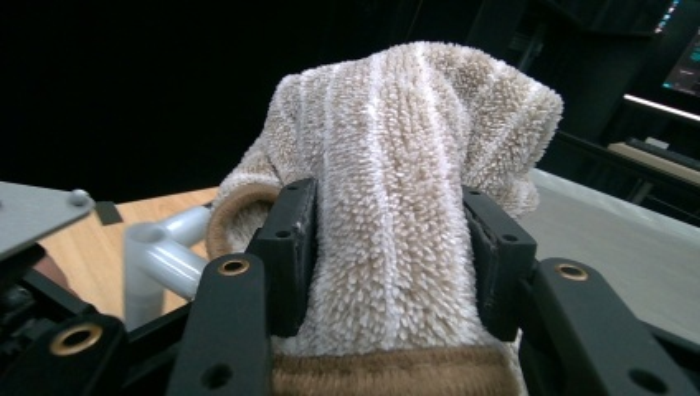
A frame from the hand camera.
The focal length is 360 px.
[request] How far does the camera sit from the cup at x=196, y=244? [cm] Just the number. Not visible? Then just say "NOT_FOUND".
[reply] NOT_FOUND
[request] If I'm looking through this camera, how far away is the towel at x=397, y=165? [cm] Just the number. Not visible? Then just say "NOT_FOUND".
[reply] 9.3
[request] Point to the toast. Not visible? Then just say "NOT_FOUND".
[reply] NOT_FOUND
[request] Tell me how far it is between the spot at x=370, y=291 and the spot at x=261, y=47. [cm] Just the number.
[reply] 128.1
